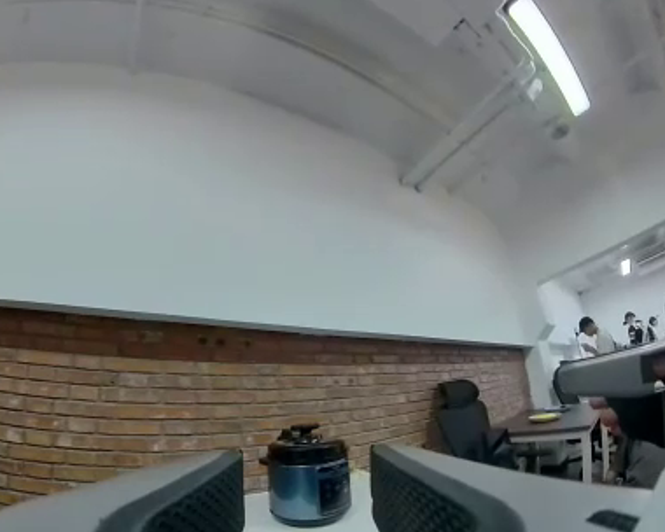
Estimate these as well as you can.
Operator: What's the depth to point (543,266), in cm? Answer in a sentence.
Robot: The camera is separated from point (543,266) by 275 centimeters.
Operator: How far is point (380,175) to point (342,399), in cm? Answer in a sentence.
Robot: The vector from point (380,175) to point (342,399) has a length of 163 centimeters.
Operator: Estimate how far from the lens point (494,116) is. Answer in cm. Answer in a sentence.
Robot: From where the picture was taken, point (494,116) is about 168 centimeters away.
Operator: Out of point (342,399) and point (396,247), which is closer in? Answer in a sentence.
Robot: Of point (342,399) and point (396,247), nearest the camera position is point (342,399).
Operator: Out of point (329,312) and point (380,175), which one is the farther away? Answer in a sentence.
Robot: Of point (329,312) and point (380,175), the one with the larger depth is point (380,175).
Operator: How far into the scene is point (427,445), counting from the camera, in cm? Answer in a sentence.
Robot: The estimated depth of point (427,445) from the camera is 126 centimeters.
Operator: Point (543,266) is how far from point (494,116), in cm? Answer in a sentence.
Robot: The actual distance between point (494,116) and point (543,266) is close to 197 centimeters.
